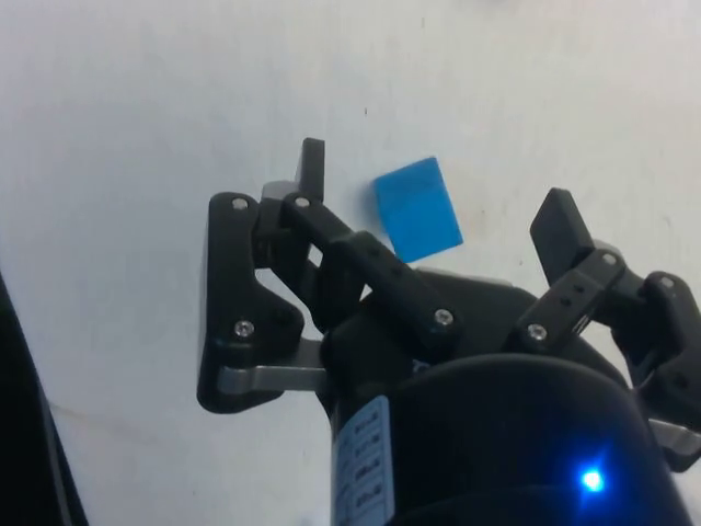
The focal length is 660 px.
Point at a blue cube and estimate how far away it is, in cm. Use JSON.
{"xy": [416, 209], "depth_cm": 46.2}
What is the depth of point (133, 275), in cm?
55.1
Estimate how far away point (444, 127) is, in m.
0.484
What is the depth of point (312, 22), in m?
0.440
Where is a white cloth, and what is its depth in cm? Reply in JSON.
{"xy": [165, 99], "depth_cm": 46.7}
